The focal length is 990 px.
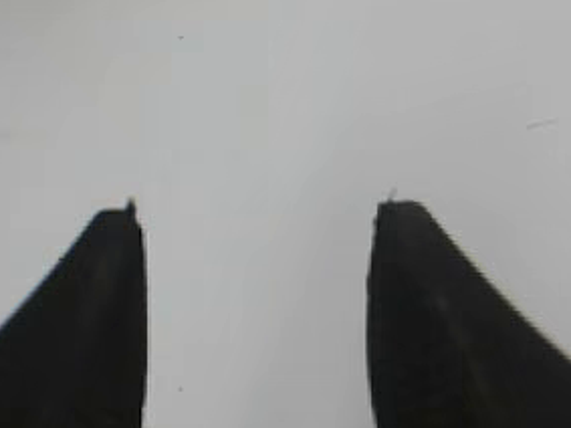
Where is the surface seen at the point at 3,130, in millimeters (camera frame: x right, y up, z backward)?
(-104, 31, -362)

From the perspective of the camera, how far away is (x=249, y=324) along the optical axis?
1.092 feet

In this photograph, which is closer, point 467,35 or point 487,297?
point 487,297

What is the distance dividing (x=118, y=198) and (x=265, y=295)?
6.3cm

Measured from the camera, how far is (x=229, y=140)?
1.191 feet

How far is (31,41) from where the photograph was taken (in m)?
0.380

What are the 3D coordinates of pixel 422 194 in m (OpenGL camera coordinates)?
(0.049, 0.007, -0.356)

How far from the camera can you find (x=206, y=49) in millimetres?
380

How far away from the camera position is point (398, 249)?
10.6 cm

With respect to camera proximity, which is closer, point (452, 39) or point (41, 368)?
point (41, 368)

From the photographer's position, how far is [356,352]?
330 mm

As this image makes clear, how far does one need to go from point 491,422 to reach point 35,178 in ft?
0.971

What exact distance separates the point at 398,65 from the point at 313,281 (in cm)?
9.5

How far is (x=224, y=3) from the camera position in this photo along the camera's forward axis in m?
0.390

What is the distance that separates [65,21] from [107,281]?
0.305 meters

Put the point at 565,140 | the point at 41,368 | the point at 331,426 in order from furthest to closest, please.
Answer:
1. the point at 565,140
2. the point at 331,426
3. the point at 41,368

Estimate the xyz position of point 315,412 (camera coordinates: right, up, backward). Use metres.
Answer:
(0.009, -0.061, -0.321)

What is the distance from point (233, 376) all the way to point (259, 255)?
0.138 ft

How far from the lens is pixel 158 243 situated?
344 mm

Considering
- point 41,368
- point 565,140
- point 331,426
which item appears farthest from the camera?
point 565,140

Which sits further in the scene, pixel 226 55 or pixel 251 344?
pixel 226 55

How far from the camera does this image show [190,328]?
331mm

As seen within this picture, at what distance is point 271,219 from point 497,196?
8.1cm
